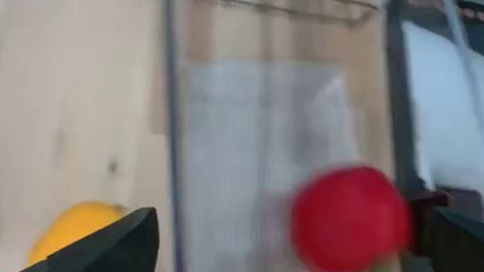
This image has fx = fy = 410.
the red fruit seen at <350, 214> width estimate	2.8 inches
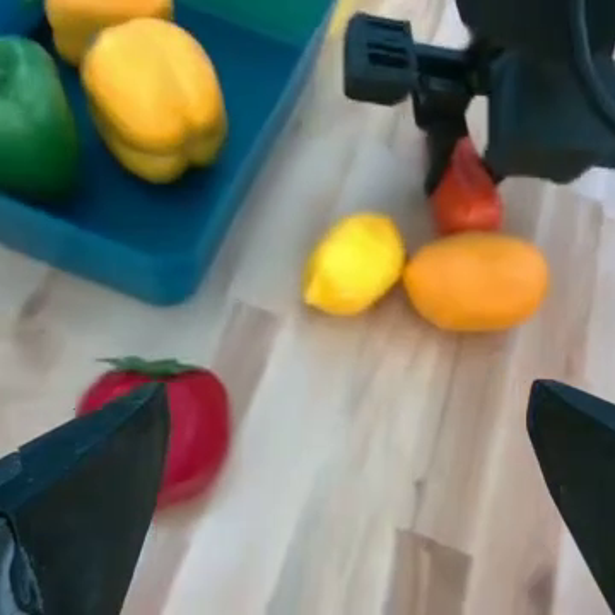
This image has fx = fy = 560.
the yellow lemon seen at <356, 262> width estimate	1.7 inches
